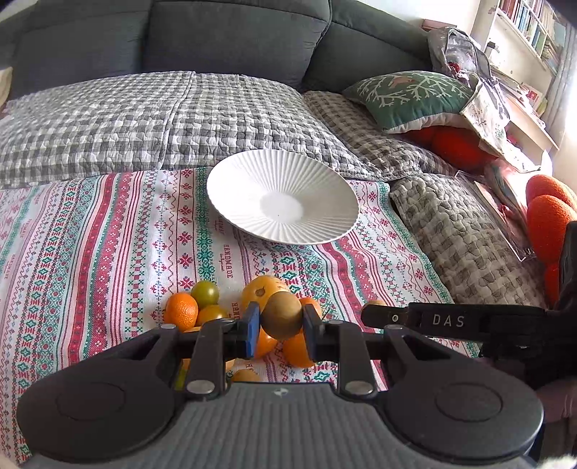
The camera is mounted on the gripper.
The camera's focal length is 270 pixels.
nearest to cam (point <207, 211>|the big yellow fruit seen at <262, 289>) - the big yellow fruit seen at <262, 289>
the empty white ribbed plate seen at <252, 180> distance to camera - 39.5 cm
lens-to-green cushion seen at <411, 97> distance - 48.7 cm
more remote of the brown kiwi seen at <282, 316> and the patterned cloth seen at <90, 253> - the patterned cloth
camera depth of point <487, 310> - 9.6 cm
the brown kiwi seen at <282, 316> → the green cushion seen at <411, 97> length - 59.2 cm
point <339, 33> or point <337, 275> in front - point <337, 275>
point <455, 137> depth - 52.2 cm
